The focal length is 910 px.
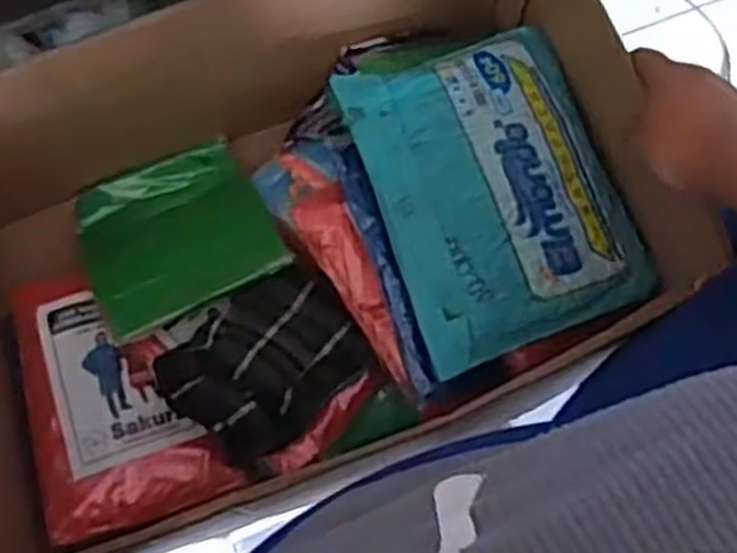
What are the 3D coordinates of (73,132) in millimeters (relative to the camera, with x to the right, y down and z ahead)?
(-239, -119, 740)

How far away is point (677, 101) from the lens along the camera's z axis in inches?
21.14

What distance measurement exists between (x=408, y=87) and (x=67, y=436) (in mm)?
364

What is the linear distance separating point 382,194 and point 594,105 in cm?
17.6

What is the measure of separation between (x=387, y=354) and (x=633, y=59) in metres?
0.270

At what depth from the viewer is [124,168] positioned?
2.653 ft

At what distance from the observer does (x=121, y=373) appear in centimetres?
71.7

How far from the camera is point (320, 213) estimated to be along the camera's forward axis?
2.262 feet

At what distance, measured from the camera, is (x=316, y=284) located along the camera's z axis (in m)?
0.708

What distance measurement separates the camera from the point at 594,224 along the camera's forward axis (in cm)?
66.4

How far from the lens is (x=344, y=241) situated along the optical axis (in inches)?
27.00

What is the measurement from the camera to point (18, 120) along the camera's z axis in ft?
2.241

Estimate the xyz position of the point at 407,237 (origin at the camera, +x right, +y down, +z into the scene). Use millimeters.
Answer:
(28, -29, 640)

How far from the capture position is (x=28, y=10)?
75.4 cm

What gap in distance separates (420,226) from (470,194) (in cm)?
4.3

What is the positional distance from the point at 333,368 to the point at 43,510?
0.236 meters

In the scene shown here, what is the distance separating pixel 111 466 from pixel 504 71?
16.39 inches

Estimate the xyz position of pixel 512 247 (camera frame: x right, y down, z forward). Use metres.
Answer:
(0.102, -0.022, 0.644)
